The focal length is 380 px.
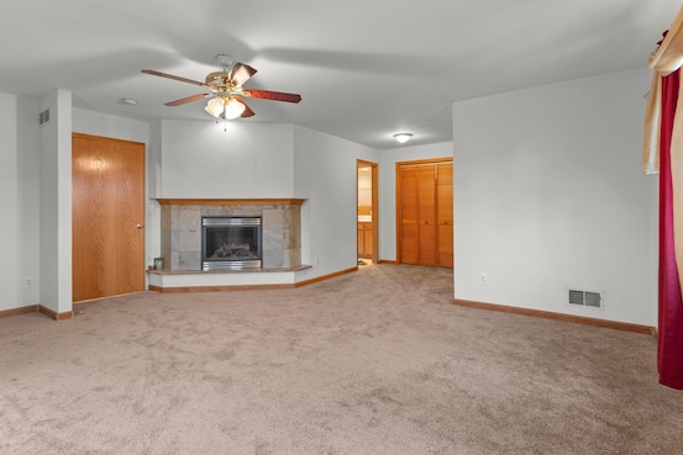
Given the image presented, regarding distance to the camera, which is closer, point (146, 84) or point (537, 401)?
point (537, 401)

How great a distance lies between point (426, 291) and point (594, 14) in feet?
11.7

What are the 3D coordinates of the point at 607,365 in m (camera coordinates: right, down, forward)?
(1.89, 0.99, 2.88)

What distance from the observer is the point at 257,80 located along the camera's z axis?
11.9 ft

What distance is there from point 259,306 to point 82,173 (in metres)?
2.76

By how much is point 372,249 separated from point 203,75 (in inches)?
205

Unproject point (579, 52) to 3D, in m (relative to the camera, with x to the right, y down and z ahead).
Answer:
(1.92, -1.42, 3.15)

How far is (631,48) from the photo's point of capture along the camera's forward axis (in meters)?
3.11

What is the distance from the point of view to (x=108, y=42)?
108 inches

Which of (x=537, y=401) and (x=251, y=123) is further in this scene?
(x=251, y=123)

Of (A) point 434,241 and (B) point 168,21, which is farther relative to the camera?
(A) point 434,241

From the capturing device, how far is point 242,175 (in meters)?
5.39

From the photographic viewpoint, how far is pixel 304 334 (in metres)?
3.48

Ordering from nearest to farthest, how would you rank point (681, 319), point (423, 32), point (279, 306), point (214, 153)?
point (681, 319) → point (423, 32) → point (279, 306) → point (214, 153)

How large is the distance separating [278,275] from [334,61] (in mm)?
3207

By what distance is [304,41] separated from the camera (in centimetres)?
280

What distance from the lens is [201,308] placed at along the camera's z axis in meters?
4.33

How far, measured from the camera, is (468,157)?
4.45 metres

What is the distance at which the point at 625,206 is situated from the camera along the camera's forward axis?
3.68 m

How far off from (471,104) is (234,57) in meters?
2.72

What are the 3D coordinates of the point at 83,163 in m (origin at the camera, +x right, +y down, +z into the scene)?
(-3.20, -0.80, 4.60)

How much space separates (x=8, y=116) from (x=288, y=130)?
3.21 metres

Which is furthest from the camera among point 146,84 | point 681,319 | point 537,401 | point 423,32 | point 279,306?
point 279,306
